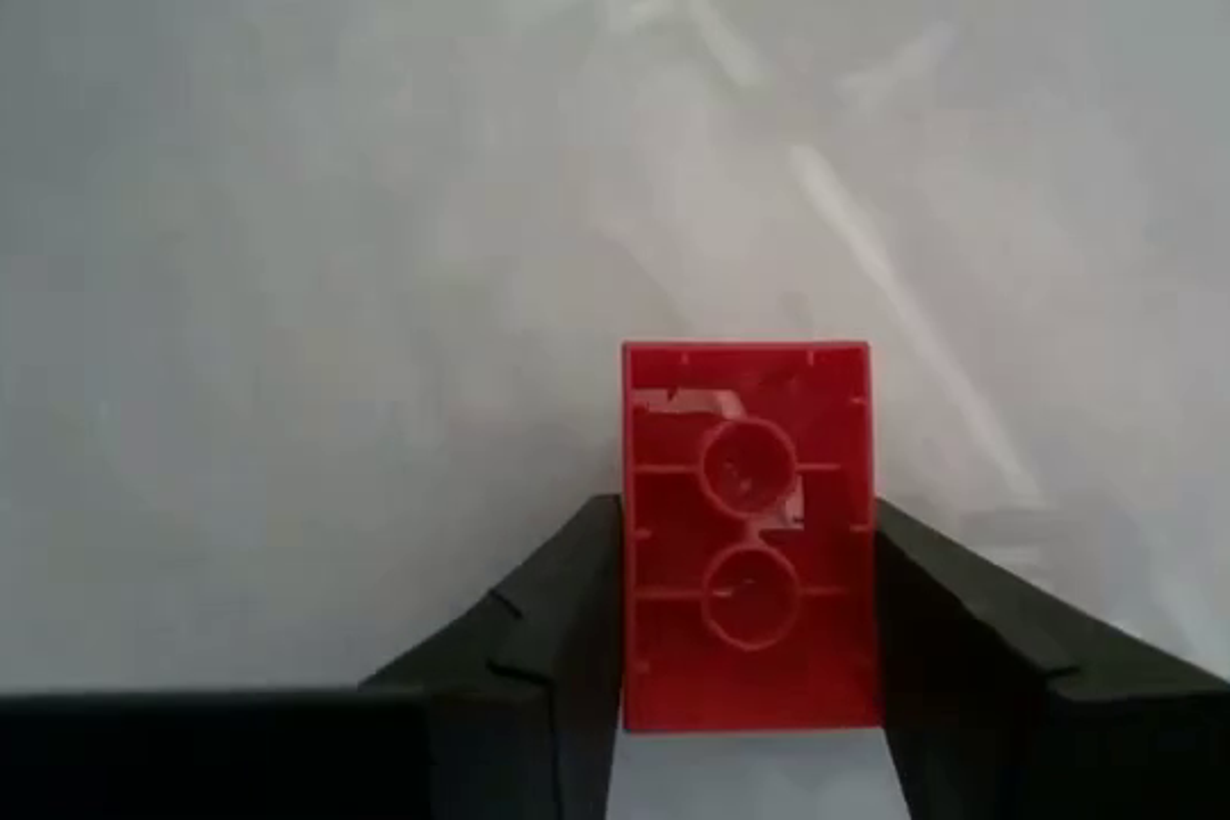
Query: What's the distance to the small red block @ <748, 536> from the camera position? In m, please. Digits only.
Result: 0.095
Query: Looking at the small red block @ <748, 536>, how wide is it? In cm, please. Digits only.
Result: 3.1
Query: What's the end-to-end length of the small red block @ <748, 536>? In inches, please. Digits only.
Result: 1.9
